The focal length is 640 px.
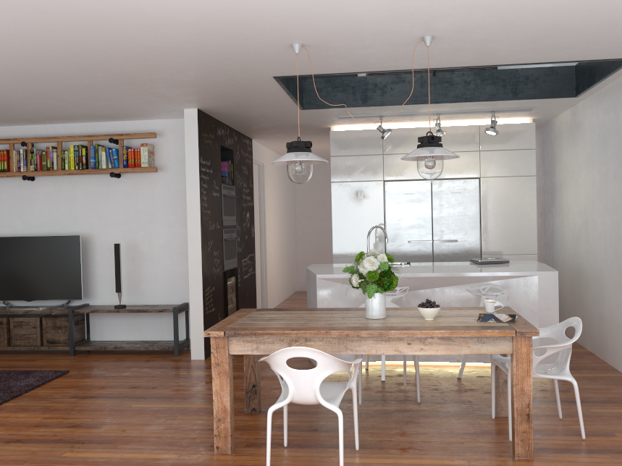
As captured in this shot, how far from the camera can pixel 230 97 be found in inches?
230

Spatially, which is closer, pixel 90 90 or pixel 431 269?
pixel 90 90

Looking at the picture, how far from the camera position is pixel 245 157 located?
8368 mm

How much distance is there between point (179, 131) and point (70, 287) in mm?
2065

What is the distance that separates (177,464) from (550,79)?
4902 millimetres

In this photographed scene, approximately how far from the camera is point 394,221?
767 centimetres

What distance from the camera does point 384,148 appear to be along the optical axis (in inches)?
301

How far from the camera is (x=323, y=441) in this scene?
13.0 ft

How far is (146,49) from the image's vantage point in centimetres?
419

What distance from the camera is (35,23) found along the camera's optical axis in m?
3.60

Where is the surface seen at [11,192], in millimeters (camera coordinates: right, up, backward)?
(-3365, 459, -7239)

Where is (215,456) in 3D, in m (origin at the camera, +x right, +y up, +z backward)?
(-0.56, -1.31, -3.75)

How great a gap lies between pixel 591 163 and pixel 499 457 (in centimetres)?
363

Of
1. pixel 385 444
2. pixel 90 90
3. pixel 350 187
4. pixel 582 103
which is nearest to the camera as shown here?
pixel 385 444

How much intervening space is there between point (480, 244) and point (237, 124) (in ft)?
10.5

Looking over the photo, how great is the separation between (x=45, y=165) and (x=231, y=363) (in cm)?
427

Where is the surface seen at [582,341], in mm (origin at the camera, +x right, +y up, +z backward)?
(2806, -1119, -6608)

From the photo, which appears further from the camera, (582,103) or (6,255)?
(6,255)

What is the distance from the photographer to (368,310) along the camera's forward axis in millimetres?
4056

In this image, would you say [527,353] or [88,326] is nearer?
[527,353]

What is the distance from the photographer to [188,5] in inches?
132

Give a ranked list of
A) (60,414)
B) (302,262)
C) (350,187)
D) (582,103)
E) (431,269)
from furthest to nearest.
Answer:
(302,262)
(350,187)
(582,103)
(431,269)
(60,414)

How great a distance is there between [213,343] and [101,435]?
1114 millimetres
